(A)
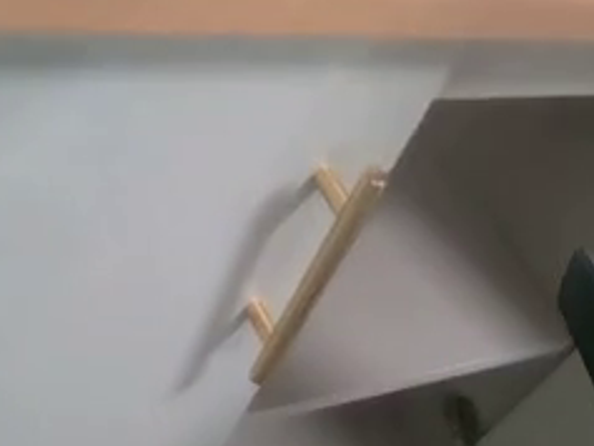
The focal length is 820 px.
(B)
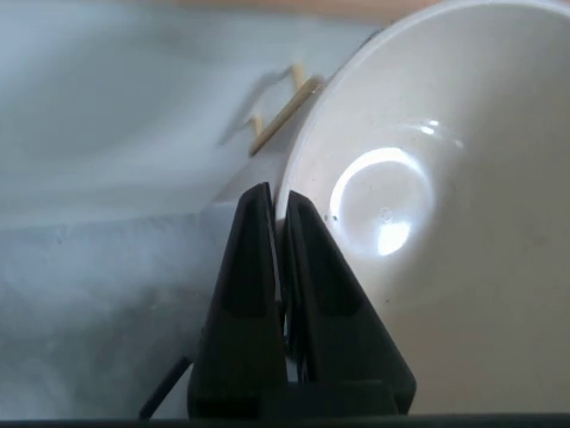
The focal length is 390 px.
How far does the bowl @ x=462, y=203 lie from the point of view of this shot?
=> ~17.5 centimetres
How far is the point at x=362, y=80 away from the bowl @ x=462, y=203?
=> ~8.0 centimetres
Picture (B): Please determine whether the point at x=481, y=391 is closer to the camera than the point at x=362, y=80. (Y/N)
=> N
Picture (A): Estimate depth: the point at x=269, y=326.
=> ~41.3 centimetres
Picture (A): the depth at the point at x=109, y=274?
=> ~31.5 centimetres
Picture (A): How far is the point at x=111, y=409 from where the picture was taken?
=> ~40.6 centimetres
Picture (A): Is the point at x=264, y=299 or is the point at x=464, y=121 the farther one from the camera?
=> The point at x=464, y=121
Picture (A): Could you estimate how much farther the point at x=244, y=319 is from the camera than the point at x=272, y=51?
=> ~13.6 centimetres
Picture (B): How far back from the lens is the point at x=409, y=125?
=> ~16.0 centimetres
